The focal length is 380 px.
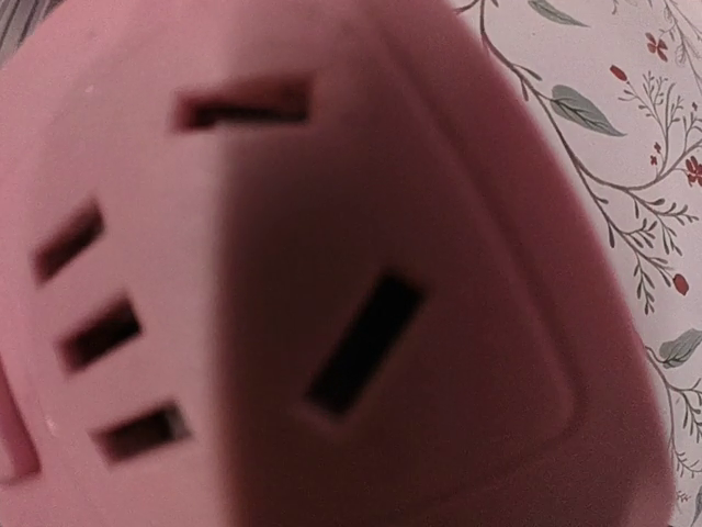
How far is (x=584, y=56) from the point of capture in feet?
0.354

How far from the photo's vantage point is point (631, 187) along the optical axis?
10.4 cm

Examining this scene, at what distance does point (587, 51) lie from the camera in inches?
4.25

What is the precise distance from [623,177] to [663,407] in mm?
86

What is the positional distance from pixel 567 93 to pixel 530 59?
1.8 cm

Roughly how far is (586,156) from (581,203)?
17mm

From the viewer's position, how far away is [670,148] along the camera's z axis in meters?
0.103

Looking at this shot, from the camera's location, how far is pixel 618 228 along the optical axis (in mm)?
103

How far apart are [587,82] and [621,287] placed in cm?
7.4

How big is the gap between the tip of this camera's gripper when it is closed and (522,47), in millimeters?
143

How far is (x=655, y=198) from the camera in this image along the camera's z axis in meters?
0.103

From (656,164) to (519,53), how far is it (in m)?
0.066

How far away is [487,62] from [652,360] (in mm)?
119

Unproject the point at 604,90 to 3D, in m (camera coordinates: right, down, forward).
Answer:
(0.093, -0.063, 0.107)

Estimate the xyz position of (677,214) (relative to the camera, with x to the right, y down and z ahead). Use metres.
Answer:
(0.120, -0.017, 0.102)

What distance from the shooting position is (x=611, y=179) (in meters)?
0.105

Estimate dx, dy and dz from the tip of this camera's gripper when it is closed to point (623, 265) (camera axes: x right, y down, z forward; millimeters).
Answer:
(89, -51, 9)

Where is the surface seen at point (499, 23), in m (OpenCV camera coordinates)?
(0.054, -0.087, 0.111)

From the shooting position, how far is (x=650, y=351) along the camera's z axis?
0.099 metres

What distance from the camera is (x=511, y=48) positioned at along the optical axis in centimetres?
11.0
